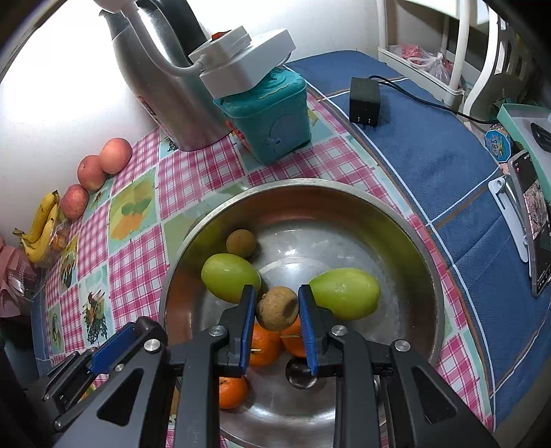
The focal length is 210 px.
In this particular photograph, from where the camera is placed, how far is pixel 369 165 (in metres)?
0.201

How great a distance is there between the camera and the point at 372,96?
188 millimetres

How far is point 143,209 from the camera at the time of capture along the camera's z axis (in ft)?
0.850

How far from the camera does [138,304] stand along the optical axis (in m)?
0.211

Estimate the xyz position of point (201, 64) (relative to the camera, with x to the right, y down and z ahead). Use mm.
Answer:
(-61, -144, 125)

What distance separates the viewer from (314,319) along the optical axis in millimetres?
88

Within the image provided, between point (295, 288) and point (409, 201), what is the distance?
14.1cm

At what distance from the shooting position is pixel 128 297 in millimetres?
217

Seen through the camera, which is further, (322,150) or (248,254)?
(322,150)

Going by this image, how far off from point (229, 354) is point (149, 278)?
0.198 meters

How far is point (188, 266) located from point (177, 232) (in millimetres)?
66

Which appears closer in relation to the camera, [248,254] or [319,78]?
[248,254]

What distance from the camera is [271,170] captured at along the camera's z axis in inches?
9.00

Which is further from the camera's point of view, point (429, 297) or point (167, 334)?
point (167, 334)

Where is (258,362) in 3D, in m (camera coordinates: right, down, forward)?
(-0.012, 0.093, 0.138)

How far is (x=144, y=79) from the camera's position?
6.36 inches

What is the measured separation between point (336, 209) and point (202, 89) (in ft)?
0.696

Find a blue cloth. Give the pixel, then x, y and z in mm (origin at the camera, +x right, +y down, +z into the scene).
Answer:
(430, 162), at (181, -86, 184)
